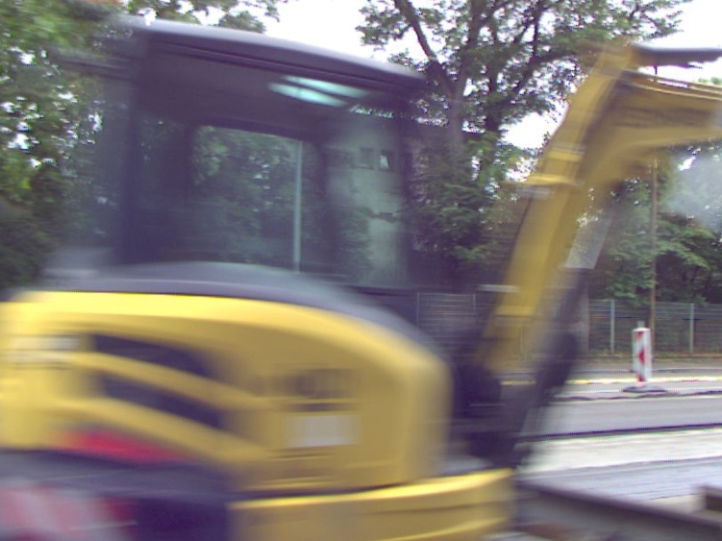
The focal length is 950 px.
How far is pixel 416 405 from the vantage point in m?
3.16

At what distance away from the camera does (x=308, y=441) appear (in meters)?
2.90

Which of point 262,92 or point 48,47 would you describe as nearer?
point 48,47

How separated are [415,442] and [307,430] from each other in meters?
0.46

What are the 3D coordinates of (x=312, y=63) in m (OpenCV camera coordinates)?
(-0.19, -0.76, 3.68)

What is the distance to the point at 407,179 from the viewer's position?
12.7ft

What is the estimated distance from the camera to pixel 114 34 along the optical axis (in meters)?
3.48

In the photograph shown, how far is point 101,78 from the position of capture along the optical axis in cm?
335

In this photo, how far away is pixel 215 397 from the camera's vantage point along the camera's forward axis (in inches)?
111

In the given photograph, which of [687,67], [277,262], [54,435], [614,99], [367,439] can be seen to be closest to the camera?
[54,435]

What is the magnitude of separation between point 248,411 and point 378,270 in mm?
1054

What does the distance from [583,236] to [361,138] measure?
1.55 m

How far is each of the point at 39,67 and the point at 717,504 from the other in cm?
556

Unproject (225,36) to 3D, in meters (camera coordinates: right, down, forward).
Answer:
(-0.49, -0.81, 3.41)

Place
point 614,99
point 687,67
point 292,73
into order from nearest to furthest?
point 292,73
point 614,99
point 687,67

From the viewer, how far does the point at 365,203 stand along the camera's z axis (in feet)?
11.9

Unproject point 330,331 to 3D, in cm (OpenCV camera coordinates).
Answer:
(-10, 19, 297)

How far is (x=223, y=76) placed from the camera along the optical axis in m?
3.92

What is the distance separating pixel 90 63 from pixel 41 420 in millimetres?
1420

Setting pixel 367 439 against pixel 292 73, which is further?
pixel 292 73

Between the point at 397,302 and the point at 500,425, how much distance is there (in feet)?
2.28

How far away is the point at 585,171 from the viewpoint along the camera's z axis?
458 cm

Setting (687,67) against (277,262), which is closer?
(277,262)
